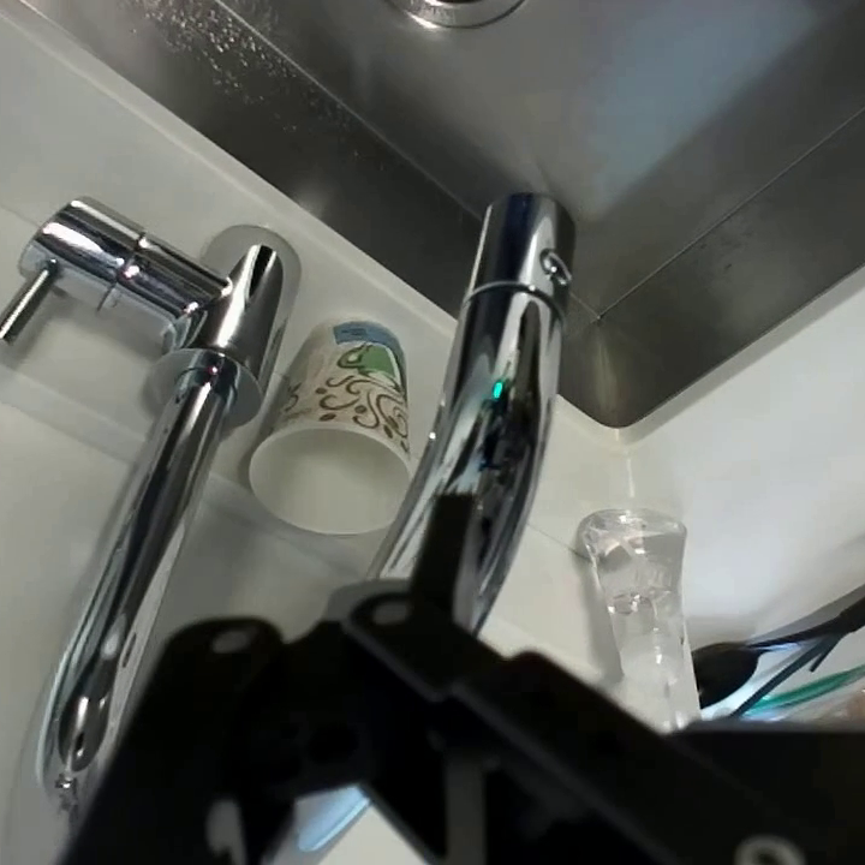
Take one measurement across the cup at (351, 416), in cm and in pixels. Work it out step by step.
Real span ≈ 12.8 cm
Endpoints: (306, 529), (387, 329)
Span in pixels = √((387 − 306)² + (529 − 329)²) = 216 px
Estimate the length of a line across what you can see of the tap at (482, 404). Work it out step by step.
Real span ≈ 2.8 cm
Endpoints: (442, 391), (548, 426)
Span in pixels = √((548 − 442)² + (426 − 391)²) = 112 px
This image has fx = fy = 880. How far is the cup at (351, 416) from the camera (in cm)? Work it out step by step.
Depth = focal length × real span ÷ span in pixels = 880 × 12.8 ÷ 216 = 52.1 cm
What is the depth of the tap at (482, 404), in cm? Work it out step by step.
Depth = focal length × real span ÷ span in pixels = 880 × 2.8 ÷ 112 = 22.0 cm
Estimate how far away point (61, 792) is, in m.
0.32
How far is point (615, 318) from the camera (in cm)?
77.5
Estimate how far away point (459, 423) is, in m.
0.21
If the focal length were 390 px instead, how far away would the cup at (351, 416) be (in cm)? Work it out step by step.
Depth = focal length × real span ÷ span in pixels = 390 × 12.8 ÷ 216 = 23.1 cm
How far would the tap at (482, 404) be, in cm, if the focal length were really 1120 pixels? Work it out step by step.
Depth = focal length × real span ÷ span in pixels = 1120 × 2.8 ÷ 112 = 28.0 cm
